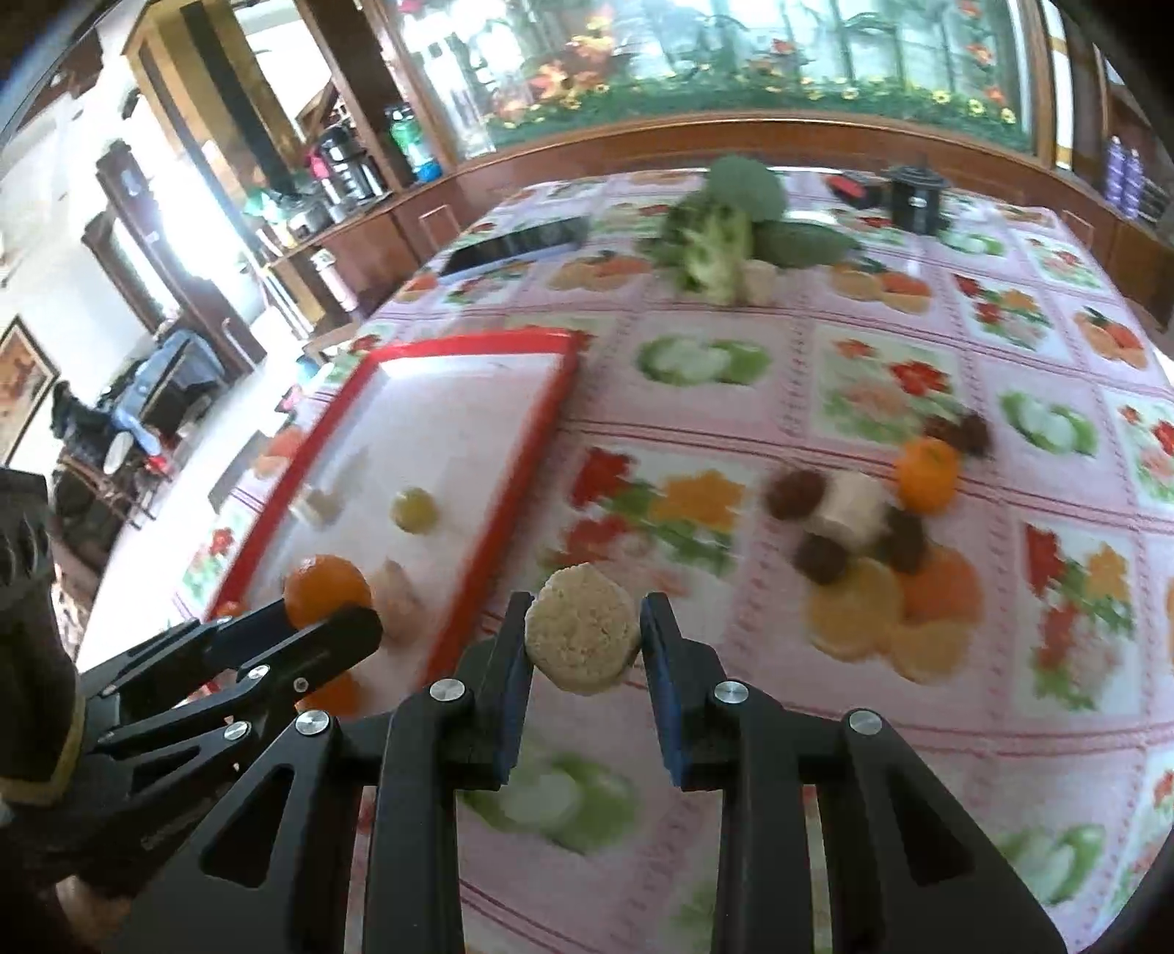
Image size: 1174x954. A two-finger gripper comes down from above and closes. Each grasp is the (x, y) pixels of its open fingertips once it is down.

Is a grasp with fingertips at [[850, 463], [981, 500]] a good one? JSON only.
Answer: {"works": true}

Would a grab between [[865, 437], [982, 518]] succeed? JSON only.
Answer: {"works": true}

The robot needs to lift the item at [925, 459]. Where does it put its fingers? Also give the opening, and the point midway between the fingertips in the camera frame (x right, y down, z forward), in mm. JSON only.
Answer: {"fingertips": [[875, 461], [963, 520]], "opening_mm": 54, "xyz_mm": [155, 1, 167]}

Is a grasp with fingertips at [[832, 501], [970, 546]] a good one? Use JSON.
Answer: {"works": false, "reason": "finger_hits_object"}

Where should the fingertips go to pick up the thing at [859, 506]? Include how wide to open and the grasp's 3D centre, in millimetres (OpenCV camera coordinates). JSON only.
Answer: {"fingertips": [[745, 489], [892, 545]], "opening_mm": 74, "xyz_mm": [103, 12, 179]}

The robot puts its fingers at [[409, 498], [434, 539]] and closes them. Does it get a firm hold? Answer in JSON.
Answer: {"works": true}

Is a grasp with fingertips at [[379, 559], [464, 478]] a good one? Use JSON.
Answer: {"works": true}

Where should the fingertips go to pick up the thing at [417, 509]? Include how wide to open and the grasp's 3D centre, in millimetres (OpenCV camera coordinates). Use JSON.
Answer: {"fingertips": [[374, 549], [468, 482]], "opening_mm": 70, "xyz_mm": [-94, 16, 247]}

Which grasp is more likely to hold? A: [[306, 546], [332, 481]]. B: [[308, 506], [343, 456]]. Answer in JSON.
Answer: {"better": "A", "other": "finger_hits_object"}

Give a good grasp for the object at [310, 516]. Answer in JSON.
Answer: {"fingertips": [[300, 538], [337, 487]]}

